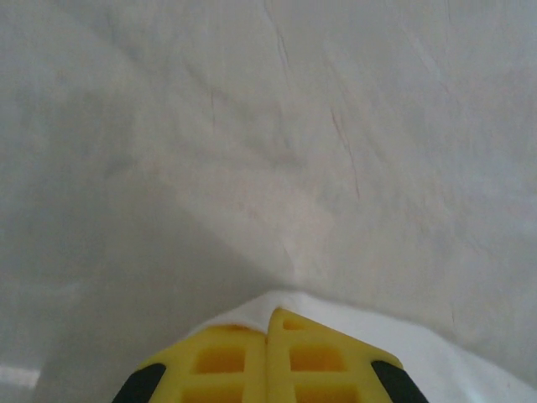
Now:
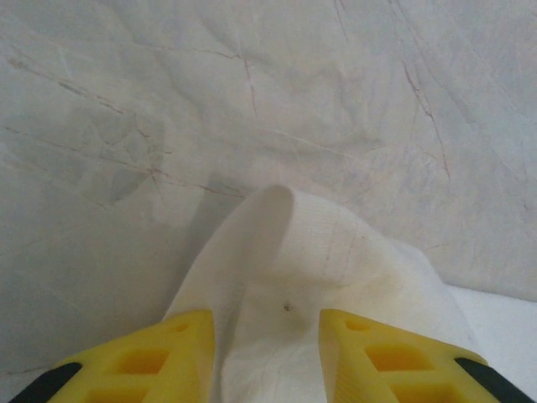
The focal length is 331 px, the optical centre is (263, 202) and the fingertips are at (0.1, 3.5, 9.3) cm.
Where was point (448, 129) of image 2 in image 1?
[362, 161]
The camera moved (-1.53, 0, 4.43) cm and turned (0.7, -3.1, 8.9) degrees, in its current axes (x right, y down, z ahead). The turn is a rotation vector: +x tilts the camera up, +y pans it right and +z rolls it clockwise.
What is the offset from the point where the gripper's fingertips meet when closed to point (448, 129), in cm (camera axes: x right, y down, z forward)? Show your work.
In image 1: (362, 161)
Lens distortion: small
Corrected for the turn = (362, 161) rotated by (-0.7, 3.1, -8.9) degrees = (374, 148)
Disparity in x = 374 - 448 = -74 px
Pixels from centre = 374 - 263 = 111 px
Depth = (focal length * move right - pixels from centre * move ahead) / disparity = (331 * (-1.53) - 111 * 4.43) / (-74) = (-506.43 - 491.73) / (-74) = -998.16 / (-74) = 13.5 cm
Right of the camera = (x - centre x) * depth / focal length = (448 - 263) * 13.5 / 331 = 7.5 cm
Down from the camera = (y - centre y) * depth / focal length = (129 - 202) * 13.5 / 331 = -3.0 cm
From the fingertips = (right, down, depth) - fingertips = (7.5, -3.0, 13.5) - (0.1, 3.5, 9.3) = (7.4, -6.5, 4.2) cm
Is that point where the fingertips would close? no
